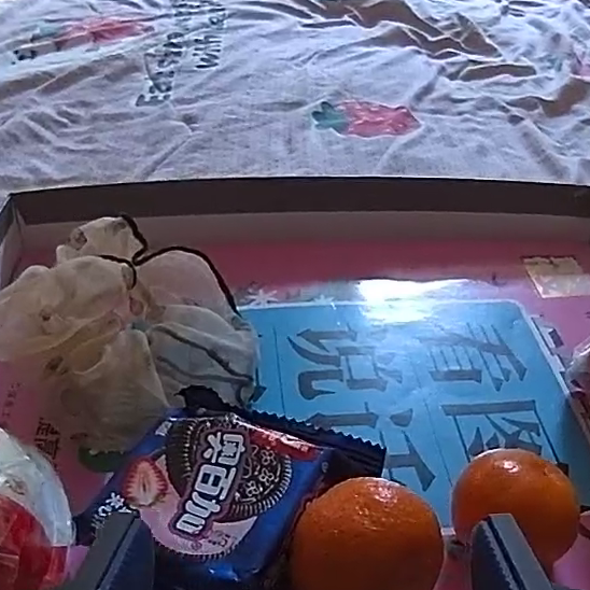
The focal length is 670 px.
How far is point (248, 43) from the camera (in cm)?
50.7
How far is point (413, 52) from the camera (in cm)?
53.0
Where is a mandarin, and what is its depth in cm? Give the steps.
Position in the image: (367, 546)
Endpoints: (291, 557), (444, 557)
Span in pixels = 444 - 291 = 153 px
True span ≈ 3.8 cm
Depth = focal length * true span / span in pixels = 670 * 3.8 / 153 = 16.6 cm
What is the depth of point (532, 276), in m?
0.30
